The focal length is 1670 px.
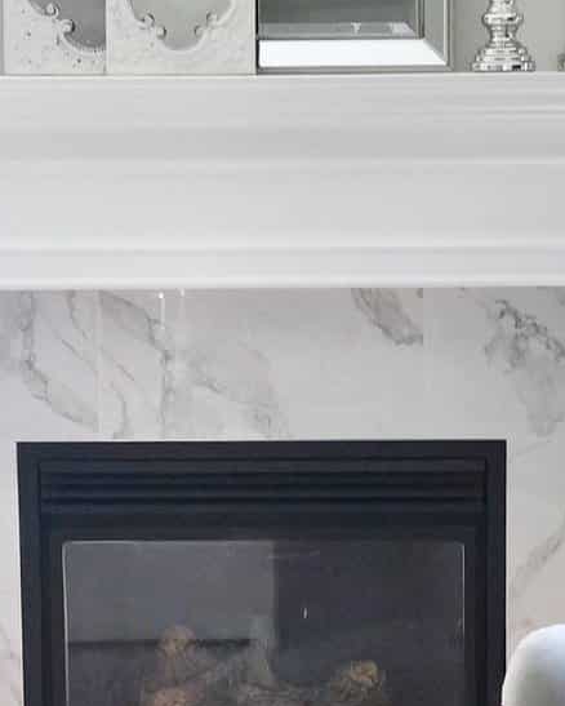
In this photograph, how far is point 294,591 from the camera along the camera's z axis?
3251 mm

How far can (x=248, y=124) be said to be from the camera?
292 centimetres

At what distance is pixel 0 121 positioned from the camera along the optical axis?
9.60 feet

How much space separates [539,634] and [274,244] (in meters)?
0.86

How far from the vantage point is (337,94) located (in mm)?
2870

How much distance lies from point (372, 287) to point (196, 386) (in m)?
0.40

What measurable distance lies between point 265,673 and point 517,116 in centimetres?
120

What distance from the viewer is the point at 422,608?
3228mm

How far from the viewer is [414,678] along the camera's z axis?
3244 millimetres

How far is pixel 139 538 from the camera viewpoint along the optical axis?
319 cm

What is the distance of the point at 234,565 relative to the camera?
10.7ft

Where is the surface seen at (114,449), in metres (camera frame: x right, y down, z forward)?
(-0.32, 0.18, 3.18)

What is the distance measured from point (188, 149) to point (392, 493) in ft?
2.50

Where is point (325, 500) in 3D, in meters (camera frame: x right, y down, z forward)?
(0.08, 0.28, 3.17)

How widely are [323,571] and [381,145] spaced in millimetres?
852

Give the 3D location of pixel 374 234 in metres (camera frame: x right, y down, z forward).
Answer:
(0.16, -0.21, 2.97)

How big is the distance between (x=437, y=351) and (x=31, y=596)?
0.91m

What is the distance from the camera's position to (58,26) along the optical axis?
296 cm
